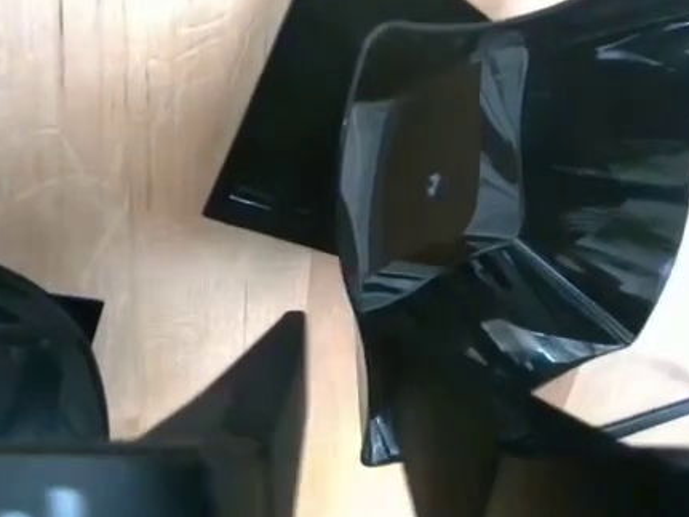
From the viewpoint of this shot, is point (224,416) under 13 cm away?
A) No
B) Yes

B

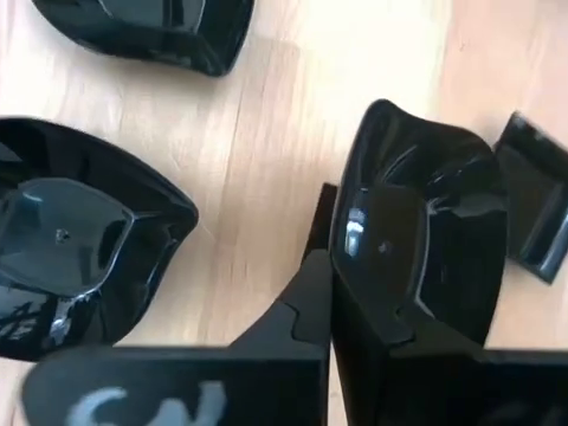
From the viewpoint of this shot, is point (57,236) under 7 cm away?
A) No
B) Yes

A

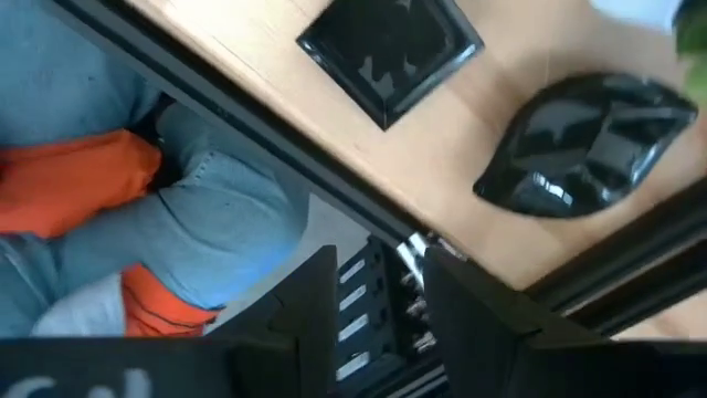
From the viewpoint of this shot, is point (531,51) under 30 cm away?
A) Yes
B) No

A

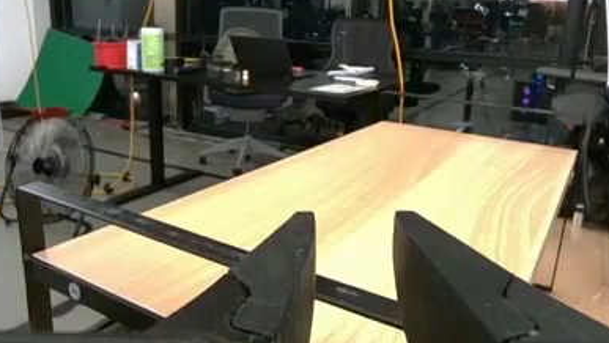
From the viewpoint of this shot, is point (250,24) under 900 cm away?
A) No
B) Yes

B

